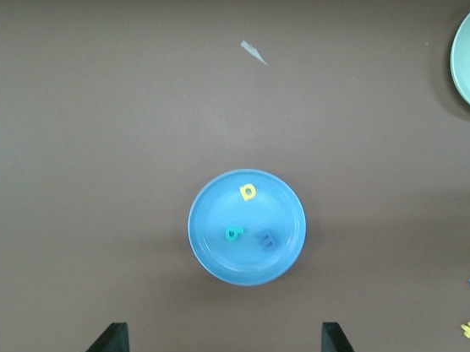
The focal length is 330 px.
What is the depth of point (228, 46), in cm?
54.1
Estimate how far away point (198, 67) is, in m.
0.543
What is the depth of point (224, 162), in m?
0.562
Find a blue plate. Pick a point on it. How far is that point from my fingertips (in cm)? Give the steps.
Where the fingertips would meet: pixel (226, 330), depth ≈ 16.4 cm
Blue plate: pixel (247, 223), depth ≈ 56.9 cm
Forward = object depth - fingertip depth = 56.9 - 16.4 = 40.5 cm
Right of the fingertips ≈ 1.1 cm
Down from the fingertips ≈ -3.3 cm
Total distance = √(forward² + right² + down²) = √(40.5² + 1.1² + (-3.3)²) = 40.6 cm
